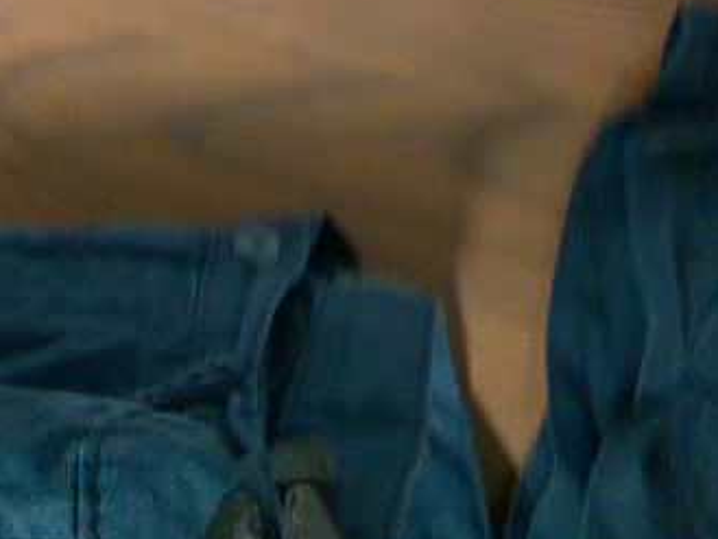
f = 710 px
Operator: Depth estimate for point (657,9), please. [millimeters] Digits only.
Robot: 318
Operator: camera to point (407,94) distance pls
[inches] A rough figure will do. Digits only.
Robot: 13
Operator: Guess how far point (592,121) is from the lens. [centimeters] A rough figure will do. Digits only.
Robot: 32
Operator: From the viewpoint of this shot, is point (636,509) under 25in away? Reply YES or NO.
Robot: YES
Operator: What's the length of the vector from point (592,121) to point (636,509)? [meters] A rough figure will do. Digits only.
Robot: 0.16
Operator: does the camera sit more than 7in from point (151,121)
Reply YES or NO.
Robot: YES
